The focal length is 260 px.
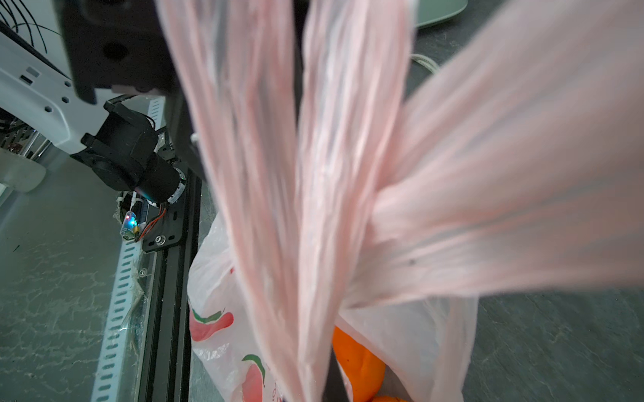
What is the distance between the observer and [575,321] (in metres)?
0.252

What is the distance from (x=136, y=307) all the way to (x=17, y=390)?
0.192 meters

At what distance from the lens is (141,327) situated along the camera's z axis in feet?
1.107

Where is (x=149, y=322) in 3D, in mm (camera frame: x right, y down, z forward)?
(-237, 156, 342)

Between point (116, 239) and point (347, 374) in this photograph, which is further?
point (116, 239)

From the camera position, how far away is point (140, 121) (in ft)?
1.102

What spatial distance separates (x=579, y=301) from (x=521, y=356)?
0.257ft

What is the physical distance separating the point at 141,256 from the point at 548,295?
1.721 feet

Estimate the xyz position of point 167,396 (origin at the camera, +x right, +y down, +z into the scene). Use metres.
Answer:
(-0.184, 0.217, 0.294)

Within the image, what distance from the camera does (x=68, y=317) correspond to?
0.370 metres

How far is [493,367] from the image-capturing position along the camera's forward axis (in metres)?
0.248

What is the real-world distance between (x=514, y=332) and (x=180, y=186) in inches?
18.75

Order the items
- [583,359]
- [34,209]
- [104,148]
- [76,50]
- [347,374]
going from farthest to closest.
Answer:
[34,209]
[104,148]
[583,359]
[347,374]
[76,50]

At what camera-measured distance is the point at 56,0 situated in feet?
0.196

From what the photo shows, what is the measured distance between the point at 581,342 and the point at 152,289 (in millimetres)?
503

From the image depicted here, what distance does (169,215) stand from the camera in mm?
403

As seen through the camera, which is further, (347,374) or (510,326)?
(510,326)

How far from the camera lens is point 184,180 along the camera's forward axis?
1.398 feet

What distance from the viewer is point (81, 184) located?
0.496 meters

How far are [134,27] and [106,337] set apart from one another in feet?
1.438

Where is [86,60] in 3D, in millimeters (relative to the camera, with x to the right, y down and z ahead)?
(-66, -36, 69)

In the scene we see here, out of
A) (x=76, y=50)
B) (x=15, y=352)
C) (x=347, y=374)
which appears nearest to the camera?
(x=76, y=50)

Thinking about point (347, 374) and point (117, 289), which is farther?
point (117, 289)
